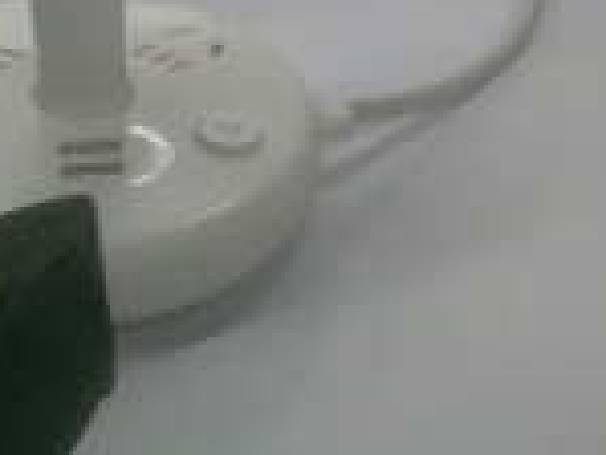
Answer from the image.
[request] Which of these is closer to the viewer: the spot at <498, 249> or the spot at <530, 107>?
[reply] Comparing how far the spot at <498, 249> and the spot at <530, 107> are from the camera, the nearer is the spot at <498, 249>.
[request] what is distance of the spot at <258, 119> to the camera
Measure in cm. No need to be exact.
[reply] The camera sees the spot at <258, 119> at a depth of 22 cm.
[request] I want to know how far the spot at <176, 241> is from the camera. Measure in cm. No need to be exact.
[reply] The z-distance from the camera to the spot at <176, 241> is 19 cm.
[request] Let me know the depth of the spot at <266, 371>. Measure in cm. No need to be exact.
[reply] Looking through the camera, the spot at <266, 371> is about 20 cm away.
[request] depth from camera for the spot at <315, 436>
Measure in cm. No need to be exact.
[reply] The distance between the lens and the spot at <315, 436> is 19 cm.
